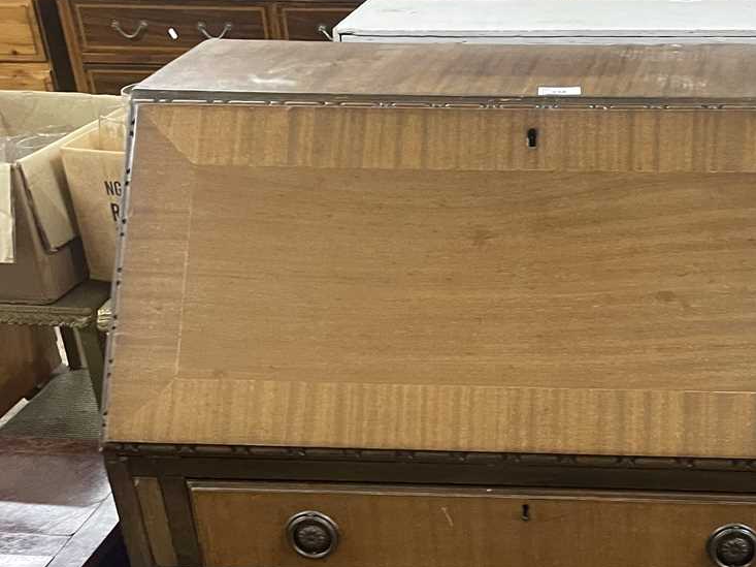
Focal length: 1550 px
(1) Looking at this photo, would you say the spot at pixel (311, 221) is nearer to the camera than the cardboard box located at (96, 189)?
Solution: Yes.
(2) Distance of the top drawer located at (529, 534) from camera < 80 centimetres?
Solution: No.
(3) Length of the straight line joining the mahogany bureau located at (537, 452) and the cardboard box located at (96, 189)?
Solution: My estimate is 860 millimetres.
